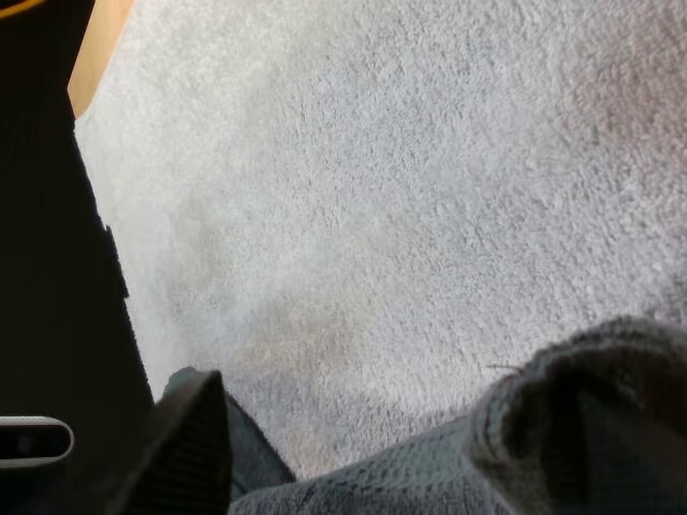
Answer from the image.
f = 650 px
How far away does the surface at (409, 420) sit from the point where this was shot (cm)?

31 centimetres.

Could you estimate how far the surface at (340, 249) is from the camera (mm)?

326 millimetres.

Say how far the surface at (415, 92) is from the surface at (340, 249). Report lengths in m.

0.09 metres.

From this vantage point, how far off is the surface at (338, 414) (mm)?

364 millimetres.

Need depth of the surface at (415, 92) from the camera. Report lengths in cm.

26 centimetres.

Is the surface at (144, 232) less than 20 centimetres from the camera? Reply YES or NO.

NO.

